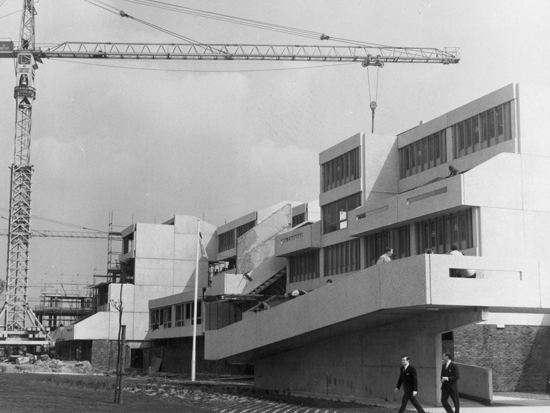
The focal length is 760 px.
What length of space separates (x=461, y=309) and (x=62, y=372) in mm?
34514

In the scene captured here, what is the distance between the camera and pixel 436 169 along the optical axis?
39.1 metres

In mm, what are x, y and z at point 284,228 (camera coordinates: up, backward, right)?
(-1771, -61596, 782)

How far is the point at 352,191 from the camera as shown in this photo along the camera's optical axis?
43402mm

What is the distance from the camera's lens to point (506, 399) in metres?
28.0

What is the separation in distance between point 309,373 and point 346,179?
14369 mm

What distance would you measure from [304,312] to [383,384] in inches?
159

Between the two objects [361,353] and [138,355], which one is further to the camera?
[138,355]

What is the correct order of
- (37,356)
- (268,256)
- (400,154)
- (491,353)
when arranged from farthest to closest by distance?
(37,356)
(268,256)
(400,154)
(491,353)

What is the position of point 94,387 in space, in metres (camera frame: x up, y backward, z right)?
(-7.70, -32.54, -7.71)

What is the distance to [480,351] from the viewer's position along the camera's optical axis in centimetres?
3348

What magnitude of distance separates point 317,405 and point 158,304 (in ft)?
156

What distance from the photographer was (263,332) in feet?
106

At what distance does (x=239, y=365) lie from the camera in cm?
5622

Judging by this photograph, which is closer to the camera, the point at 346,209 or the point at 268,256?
the point at 346,209

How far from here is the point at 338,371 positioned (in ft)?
104

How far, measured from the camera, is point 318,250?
47.2 meters

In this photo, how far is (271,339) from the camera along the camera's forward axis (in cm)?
3191

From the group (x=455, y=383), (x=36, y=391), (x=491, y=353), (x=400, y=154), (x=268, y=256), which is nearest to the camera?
(x=455, y=383)

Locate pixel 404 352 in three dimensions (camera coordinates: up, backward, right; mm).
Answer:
(-5311, -27863, 4739)

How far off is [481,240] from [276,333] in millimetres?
9185

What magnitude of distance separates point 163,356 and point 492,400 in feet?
160

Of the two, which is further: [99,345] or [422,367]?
[99,345]
